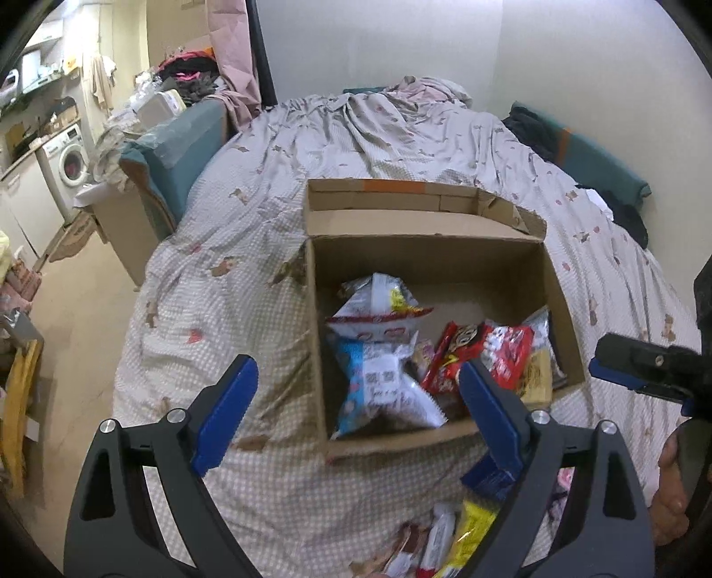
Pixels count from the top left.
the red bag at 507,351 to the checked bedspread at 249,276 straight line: 34.3 cm
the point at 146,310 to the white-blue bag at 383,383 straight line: 37.4 cm
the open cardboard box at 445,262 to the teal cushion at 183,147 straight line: 48.8 cm
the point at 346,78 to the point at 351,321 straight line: 152.1 cm
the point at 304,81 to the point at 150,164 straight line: 125.2 cm
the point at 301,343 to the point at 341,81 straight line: 150.3 cm
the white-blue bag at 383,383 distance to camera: 21.8 cm
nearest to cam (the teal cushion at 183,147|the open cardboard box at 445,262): the open cardboard box
